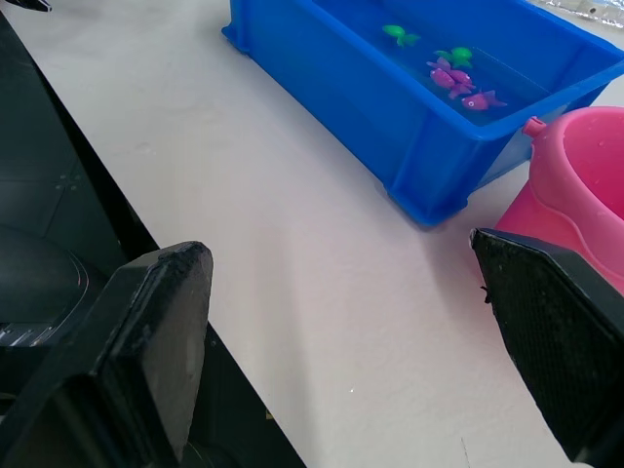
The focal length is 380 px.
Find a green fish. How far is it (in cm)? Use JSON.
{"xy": [404, 39], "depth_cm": 38.3}
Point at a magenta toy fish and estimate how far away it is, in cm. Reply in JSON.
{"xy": [480, 101], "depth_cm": 33.0}
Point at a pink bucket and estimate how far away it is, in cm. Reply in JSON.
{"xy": [568, 205], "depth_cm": 18.0}
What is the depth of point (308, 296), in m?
0.231
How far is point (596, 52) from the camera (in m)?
0.298
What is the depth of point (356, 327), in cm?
22.3
